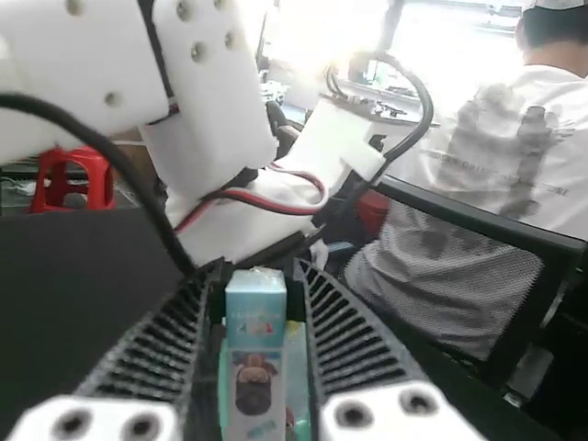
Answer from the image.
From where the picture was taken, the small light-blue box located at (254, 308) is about 12 centimetres away.
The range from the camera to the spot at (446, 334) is 73 centimetres.
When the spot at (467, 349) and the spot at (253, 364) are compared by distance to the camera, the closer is the spot at (253, 364).
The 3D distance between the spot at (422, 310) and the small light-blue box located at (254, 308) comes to 70 centimetres.
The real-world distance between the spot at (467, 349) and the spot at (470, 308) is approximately 8 centimetres.
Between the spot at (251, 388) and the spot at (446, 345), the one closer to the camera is the spot at (251, 388).
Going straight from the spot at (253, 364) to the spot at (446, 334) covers 69 centimetres.
